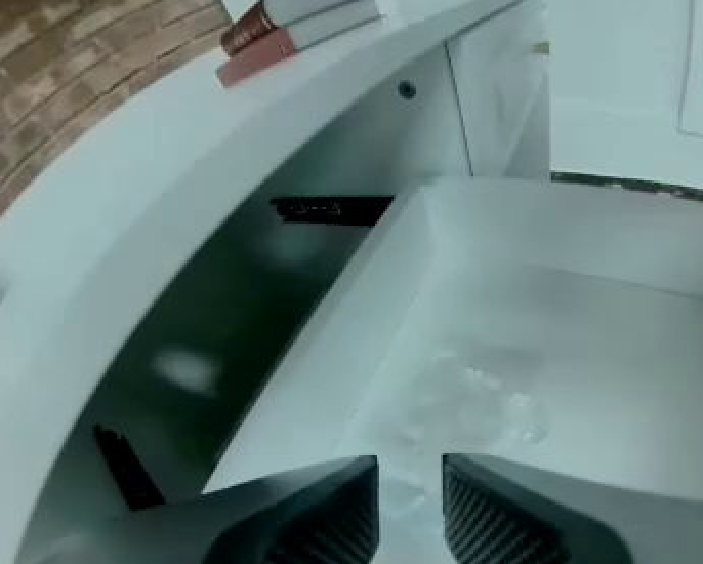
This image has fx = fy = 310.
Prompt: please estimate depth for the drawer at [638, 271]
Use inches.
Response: 7.0 inches

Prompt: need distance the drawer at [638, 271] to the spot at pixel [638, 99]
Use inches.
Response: 36.7 inches

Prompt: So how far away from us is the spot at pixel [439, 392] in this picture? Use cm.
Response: 20.7 centimeters

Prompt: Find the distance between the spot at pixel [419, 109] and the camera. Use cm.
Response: 22.4 centimeters

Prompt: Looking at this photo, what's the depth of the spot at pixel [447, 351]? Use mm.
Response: 224 millimeters

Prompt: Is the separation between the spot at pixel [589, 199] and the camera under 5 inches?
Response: no

